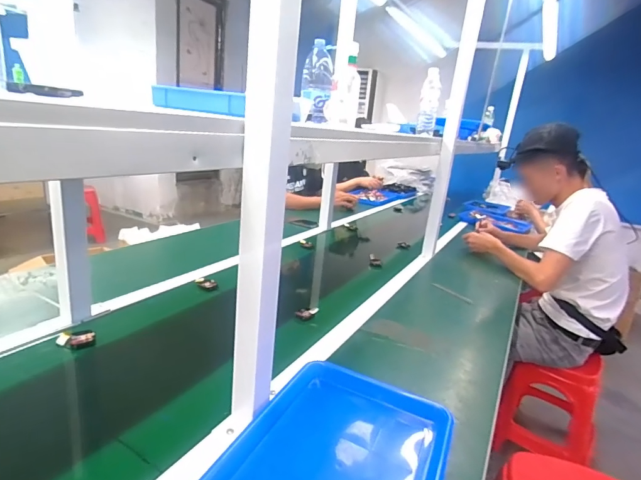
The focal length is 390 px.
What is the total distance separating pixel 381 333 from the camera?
0.838 metres

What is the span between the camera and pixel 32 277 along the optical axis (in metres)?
0.930

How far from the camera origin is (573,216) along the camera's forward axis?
4.182ft

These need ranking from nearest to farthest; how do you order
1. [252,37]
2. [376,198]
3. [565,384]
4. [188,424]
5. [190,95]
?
[252,37] < [188,424] < [190,95] < [565,384] < [376,198]

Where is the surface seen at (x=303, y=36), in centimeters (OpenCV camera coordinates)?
(-6.2, -77.0, 143.8)

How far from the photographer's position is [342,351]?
0.753 metres

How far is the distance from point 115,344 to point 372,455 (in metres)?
0.572

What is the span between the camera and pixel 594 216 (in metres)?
1.238

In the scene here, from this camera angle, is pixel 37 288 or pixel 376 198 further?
pixel 376 198

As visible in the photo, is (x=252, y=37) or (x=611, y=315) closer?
(x=252, y=37)

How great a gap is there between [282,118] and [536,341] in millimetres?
1403

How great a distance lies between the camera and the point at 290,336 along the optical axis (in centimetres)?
85.9

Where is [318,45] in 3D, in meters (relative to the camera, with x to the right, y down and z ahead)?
(-0.004, -0.604, 1.181)

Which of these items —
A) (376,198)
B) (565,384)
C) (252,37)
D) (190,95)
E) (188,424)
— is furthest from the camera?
(376,198)

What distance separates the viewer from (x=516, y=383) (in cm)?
158.7

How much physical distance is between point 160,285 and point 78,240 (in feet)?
0.782

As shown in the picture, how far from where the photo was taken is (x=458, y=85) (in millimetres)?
1239

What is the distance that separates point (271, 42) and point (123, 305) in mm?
668

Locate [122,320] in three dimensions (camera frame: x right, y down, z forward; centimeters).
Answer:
(-42.1, 17.2, 83.4)

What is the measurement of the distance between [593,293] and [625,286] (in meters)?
0.098

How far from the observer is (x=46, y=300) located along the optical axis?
87.0cm

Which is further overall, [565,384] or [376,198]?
[376,198]

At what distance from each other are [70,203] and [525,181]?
1516 millimetres
